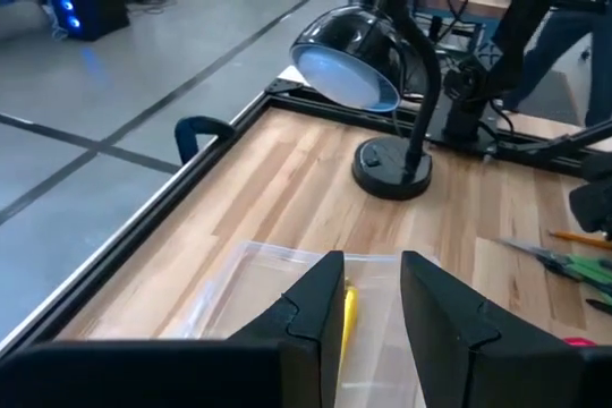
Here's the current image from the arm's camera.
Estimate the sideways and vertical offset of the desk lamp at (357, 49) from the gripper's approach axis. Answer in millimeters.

right by 2 mm, up by 77 mm

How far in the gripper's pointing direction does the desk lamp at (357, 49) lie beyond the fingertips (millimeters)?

~278 mm

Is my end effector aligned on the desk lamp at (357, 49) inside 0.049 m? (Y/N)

N

